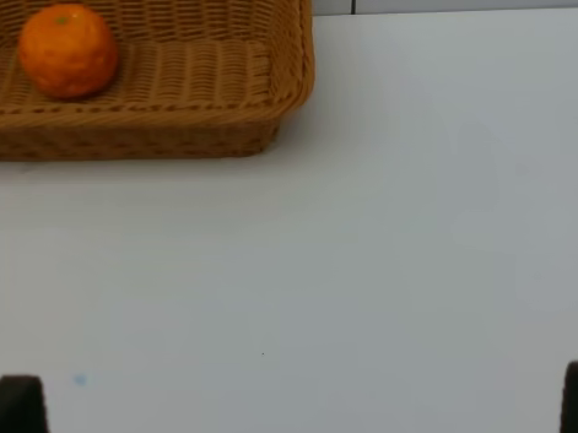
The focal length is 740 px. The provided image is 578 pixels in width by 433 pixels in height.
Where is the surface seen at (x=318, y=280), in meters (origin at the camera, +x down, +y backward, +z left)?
(0.041, -0.475, -0.019)

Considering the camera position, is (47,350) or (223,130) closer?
(47,350)

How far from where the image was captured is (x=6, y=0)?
60.8cm

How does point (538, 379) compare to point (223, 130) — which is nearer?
point (538, 379)

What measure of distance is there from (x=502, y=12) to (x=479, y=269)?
30.6 cm

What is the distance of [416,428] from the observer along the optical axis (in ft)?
1.326

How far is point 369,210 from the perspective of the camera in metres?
0.515

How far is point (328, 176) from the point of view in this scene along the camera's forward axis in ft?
1.773

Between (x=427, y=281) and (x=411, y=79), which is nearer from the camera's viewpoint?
(x=427, y=281)

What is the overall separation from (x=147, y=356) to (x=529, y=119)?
0.341m

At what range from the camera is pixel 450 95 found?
60.1 centimetres

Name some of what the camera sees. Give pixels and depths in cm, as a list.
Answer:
- tan basket (257, 66): 61.7 cm

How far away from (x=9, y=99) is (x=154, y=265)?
0.212 metres

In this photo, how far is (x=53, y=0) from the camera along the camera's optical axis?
608 millimetres

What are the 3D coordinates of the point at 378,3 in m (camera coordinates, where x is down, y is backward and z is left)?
(-0.192, -0.671, -0.081)

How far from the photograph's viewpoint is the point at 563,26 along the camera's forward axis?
26.03 inches

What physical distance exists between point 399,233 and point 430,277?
0.041 m

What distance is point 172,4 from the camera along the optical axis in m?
0.615
